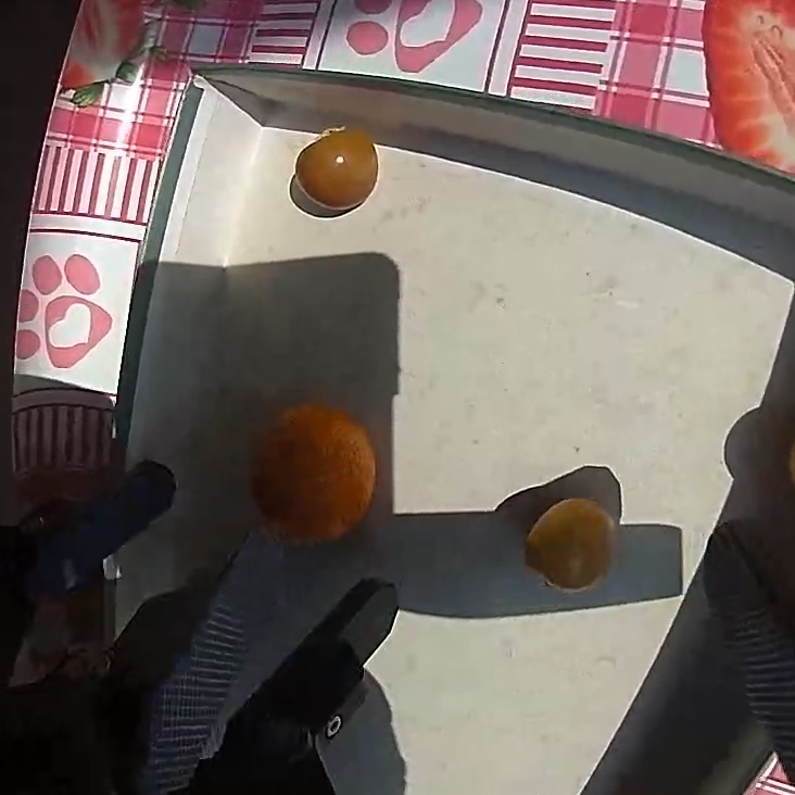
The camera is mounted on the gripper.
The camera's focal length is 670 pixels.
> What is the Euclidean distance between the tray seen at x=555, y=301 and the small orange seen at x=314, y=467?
7.4 centimeters
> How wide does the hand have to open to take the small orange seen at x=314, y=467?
3.3 centimeters
